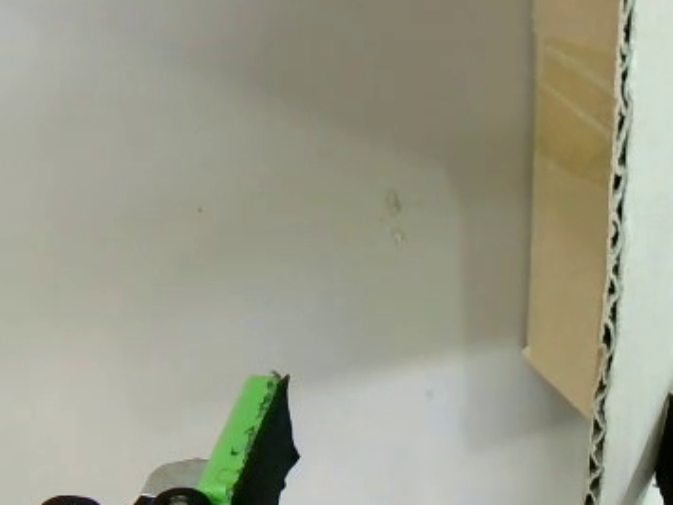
Could you estimate how far the surface at 383,300 is from the camera?
=> 0.276 metres.
Judge whether the surface at 2,202 lies more than 0.1 metres away from the camera. True or false?
=> True.
What is the depth value of the surface at 254,120?
=> 0.238 metres.
